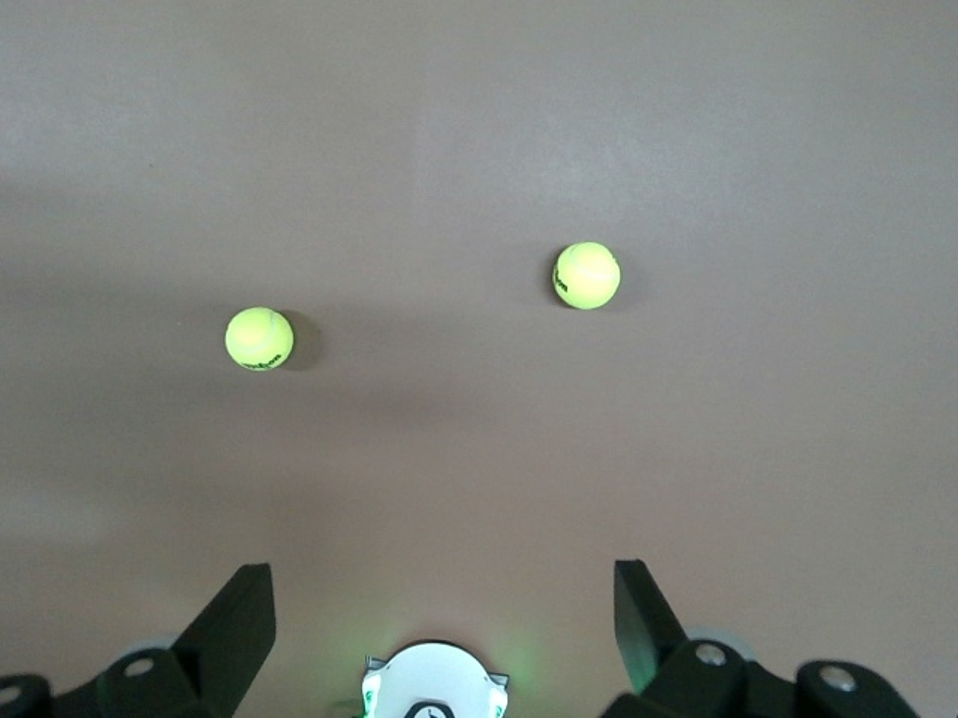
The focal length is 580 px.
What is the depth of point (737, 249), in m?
0.62
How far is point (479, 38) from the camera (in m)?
0.58
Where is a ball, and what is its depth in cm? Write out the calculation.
Pixel: (258, 332)
Opposite edges: (225, 338), (292, 338)
Size in the image = 292 - 225 = 67 px
Real size ≈ 6.7 cm
Distance from the camera = focal length * real size / size in the image = 580 * 6.7 / 67 = 58.0 cm
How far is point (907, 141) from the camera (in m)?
0.59
